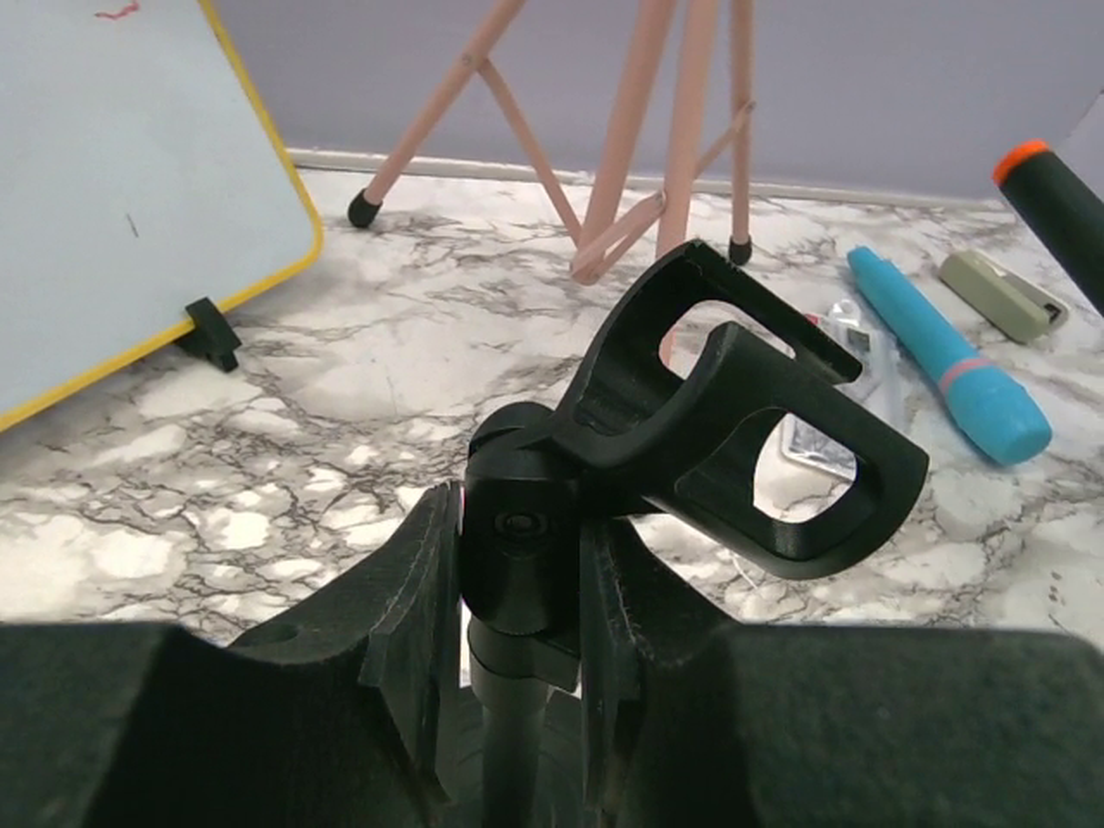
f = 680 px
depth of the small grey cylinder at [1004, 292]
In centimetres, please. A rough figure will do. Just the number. 57
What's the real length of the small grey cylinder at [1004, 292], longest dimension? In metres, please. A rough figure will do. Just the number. 0.10
